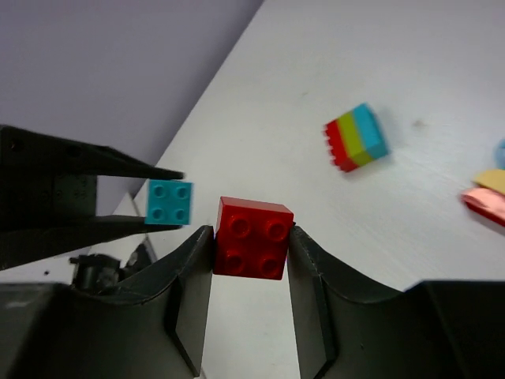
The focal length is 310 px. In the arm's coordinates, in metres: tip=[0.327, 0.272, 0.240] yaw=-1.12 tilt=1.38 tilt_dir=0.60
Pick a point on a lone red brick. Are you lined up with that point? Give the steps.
Lone red brick: at (252, 237)
Spot straight below the gripper: (249, 231)
Offset right in the picture ≈ 0.009 m
Offset up in the picture ≈ -0.007 m
Picture right, in the arm's axes = (cos(yaw), sin(yaw)) = (cos(-1.12), sin(-1.12)) = (0.436, -0.900)
Picture up, in the arm's axes = (-sin(yaw), cos(yaw)) = (0.900, 0.436)
Move = offset right · picture right + offset up · picture up = 0.009 · (0.436, -0.900) + (-0.007) · (0.900, 0.436) = (-0.002, -0.011) m
Target = tip + move = (0.327, 0.272) + (-0.002, -0.011) = (0.325, 0.261) m
Length of the move = √((-0.002)² + (-0.011)²) = 0.011 m
Lined up (within 0.02 m)? 0.011 < 0.02, so yes
